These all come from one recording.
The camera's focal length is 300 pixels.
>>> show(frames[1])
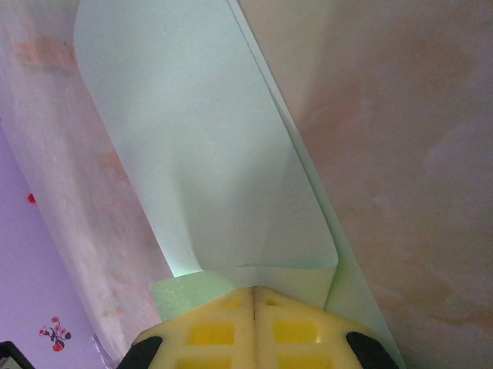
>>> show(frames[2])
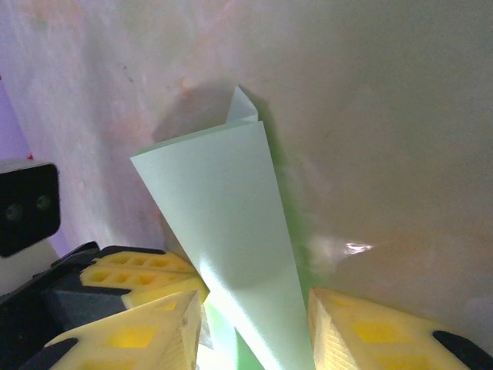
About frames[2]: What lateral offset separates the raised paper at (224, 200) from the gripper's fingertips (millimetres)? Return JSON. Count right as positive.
{"right_mm": -10}

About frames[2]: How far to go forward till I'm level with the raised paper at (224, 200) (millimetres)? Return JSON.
{"answer_mm": 21}

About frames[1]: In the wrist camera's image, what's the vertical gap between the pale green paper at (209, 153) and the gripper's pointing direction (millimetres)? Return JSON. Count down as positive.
{"down_mm": -43}

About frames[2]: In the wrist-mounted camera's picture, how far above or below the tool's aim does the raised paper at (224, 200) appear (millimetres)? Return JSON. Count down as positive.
{"down_mm": -25}

